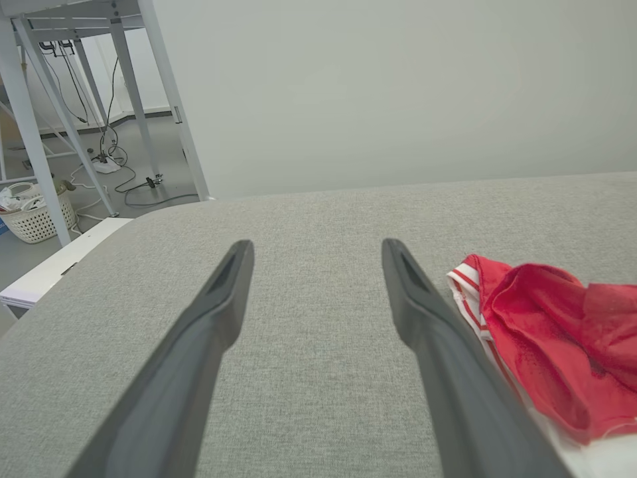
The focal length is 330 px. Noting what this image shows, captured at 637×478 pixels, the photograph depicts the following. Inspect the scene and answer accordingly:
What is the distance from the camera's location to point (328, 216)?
398 mm

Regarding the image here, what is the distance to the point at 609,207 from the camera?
0.358 m

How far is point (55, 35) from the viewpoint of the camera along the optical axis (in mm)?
1274

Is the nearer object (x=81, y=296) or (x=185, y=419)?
(x=185, y=419)

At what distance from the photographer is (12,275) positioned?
3.550 feet

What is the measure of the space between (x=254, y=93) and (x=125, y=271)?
0.433 metres

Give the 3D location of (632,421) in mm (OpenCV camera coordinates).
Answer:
(160, 93, 164)

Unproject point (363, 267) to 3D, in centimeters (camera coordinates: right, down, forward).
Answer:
(4.3, 2.7, 30.9)

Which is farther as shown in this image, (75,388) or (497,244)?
(497,244)

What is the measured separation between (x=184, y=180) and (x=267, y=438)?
1594 millimetres

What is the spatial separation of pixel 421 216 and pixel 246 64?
0.455 m

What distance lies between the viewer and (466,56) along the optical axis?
21.86 inches

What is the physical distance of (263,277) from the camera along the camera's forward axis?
31.4cm

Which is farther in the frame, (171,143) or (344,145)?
(171,143)

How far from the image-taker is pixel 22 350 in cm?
27.9

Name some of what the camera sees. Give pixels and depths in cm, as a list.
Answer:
- garment (604, 345): 18.4 cm
- basket (35, 215): 116.4 cm

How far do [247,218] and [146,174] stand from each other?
1.561m

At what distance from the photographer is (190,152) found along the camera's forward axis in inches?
28.10
